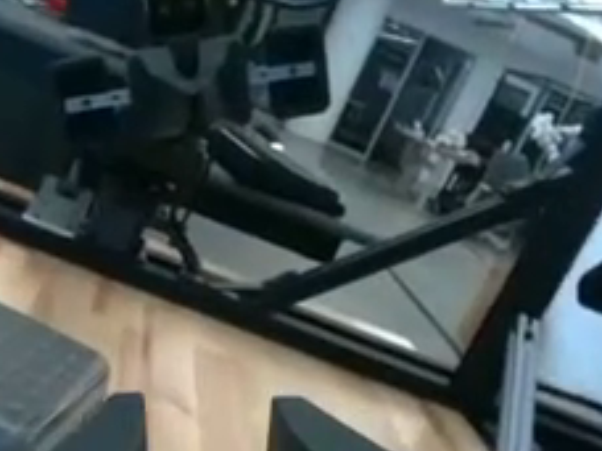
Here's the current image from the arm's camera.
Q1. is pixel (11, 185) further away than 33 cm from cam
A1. Yes.

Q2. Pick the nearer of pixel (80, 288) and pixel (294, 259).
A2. pixel (80, 288)

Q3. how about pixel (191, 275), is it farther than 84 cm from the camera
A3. No.

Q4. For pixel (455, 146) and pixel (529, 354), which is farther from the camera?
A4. pixel (455, 146)

